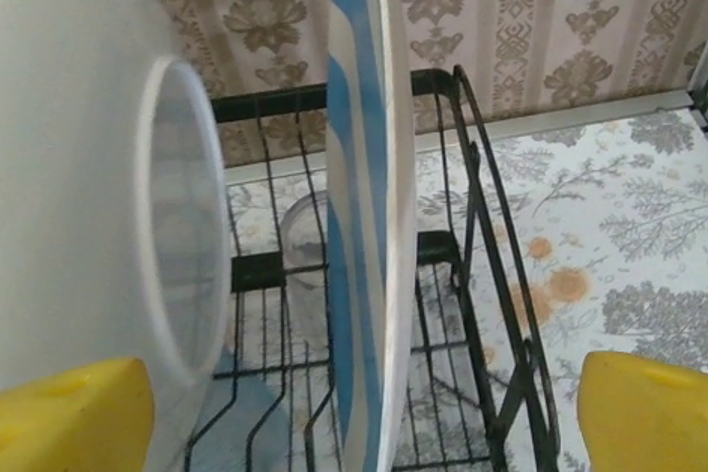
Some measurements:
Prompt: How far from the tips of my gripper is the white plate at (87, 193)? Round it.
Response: 0.09m

